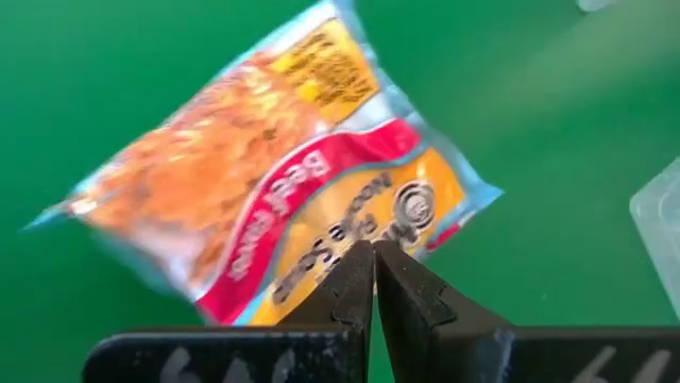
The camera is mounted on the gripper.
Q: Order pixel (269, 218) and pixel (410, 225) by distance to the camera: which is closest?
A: Pixel (269, 218).
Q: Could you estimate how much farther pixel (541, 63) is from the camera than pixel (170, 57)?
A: About 7.5 cm.
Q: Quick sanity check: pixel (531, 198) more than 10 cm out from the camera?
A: Yes.
